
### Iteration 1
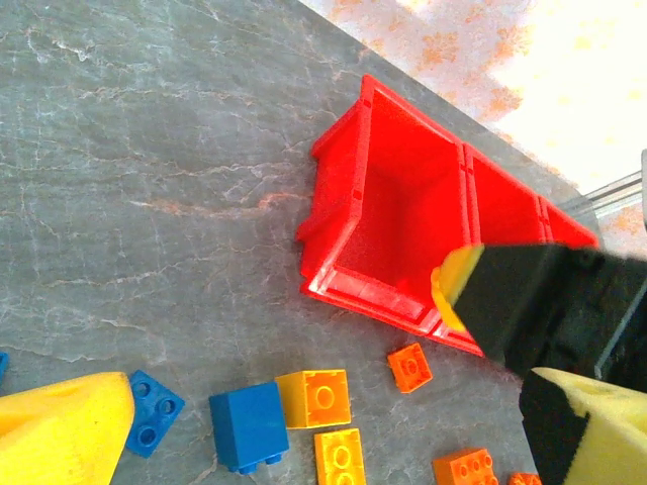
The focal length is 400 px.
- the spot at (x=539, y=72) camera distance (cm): 55.0

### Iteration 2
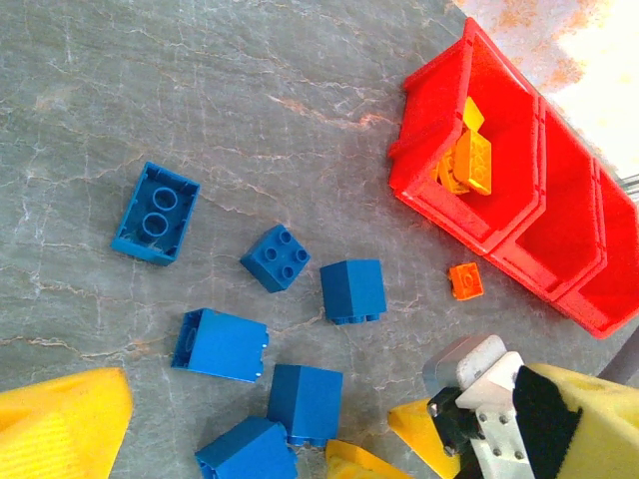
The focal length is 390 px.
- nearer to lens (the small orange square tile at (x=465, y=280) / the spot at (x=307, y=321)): spot at (x=307, y=321)
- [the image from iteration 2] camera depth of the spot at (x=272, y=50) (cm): 31.4
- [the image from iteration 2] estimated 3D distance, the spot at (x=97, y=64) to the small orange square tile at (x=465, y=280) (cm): 33.8
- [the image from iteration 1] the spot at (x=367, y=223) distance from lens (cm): 37.2
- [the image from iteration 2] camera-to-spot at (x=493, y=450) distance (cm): 16.7
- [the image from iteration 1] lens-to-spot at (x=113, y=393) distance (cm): 9.2
